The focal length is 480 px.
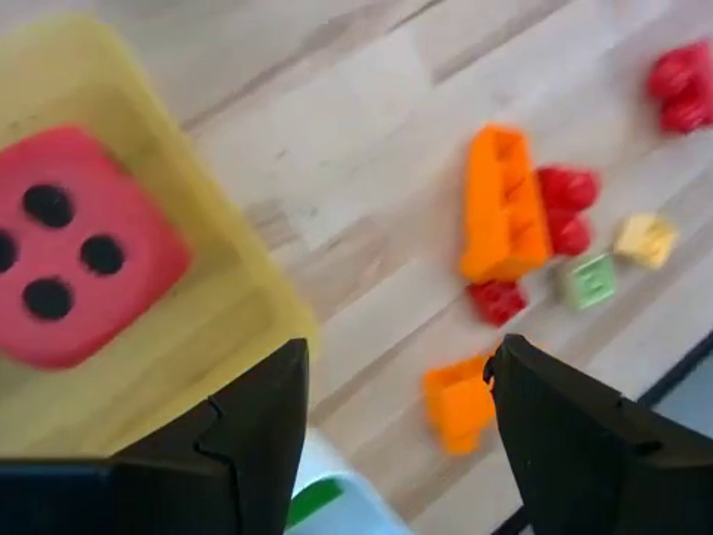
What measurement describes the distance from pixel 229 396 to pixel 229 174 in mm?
222

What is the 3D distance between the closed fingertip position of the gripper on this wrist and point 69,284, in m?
0.143

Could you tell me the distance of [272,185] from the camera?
288 millimetres

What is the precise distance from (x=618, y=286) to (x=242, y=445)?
15.73 inches

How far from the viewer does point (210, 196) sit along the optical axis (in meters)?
0.276

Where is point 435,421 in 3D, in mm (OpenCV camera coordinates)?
(55, 106, 329)

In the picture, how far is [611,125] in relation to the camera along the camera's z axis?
1.201 ft

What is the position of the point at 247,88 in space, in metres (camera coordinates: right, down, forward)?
(-0.063, -0.102, 0.276)

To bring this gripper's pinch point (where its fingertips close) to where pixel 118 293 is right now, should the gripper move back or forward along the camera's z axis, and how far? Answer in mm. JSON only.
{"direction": "forward", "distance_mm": 81}

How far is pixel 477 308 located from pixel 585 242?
8.5cm

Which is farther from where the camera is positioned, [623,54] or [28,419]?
[623,54]

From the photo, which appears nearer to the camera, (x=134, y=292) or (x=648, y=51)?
(x=134, y=292)

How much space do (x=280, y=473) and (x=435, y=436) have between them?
0.965 feet

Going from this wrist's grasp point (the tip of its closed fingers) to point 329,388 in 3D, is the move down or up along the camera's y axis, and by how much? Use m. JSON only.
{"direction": "down", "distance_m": 0.060}

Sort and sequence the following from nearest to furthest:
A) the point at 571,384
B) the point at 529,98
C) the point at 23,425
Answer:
the point at 571,384
the point at 23,425
the point at 529,98

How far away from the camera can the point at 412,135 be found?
0.313 meters

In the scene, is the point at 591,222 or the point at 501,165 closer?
the point at 501,165

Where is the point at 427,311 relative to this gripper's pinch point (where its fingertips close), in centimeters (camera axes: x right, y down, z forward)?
(3.9, 1.0, 22.4)

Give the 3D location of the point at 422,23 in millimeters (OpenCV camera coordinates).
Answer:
(42, -155, 305)

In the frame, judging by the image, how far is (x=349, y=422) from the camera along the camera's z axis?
0.326 m

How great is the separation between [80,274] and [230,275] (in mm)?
106

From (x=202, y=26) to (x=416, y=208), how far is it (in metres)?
0.166

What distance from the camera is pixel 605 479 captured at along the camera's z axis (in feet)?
0.212

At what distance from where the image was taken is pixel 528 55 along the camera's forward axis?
13.16 inches

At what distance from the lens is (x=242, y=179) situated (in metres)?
0.282

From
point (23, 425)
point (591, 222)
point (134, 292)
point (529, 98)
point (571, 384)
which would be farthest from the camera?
point (591, 222)

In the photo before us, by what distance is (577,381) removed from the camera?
0.081 metres
